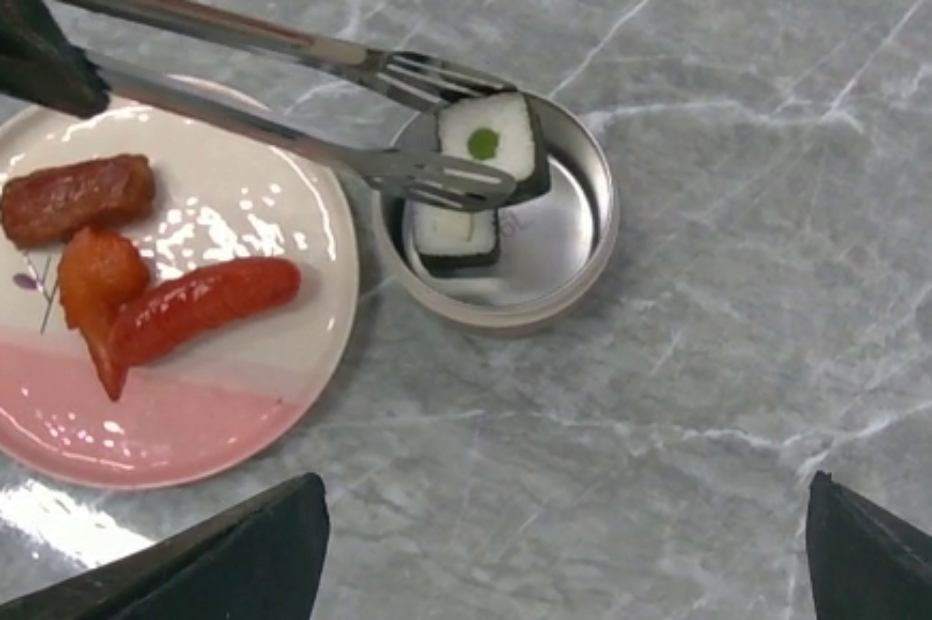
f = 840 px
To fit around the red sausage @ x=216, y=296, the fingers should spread 3 cm.
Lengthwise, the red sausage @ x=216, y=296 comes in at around 9 cm.
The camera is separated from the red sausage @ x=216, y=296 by 39 cm.
